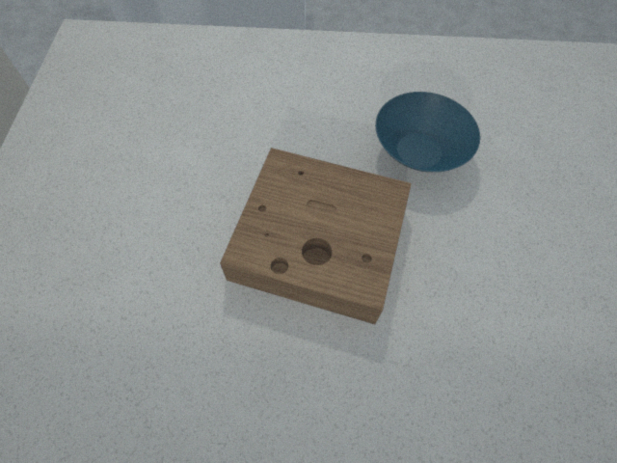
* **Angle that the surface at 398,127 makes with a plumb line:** 45 deg
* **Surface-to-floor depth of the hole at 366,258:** 0.6 cm
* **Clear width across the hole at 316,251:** 2.9 cm
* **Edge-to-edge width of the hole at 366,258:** 0.9 cm
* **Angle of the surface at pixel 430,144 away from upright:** 89 deg
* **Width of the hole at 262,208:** 0.8 cm
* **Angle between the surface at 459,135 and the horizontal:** 48 deg
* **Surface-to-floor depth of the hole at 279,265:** 1.2 cm
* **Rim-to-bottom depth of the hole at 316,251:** 2.2 cm
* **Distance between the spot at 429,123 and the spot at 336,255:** 22.8 cm
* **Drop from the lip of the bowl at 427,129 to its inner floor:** 3.6 cm
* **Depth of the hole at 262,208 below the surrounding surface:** 0.5 cm
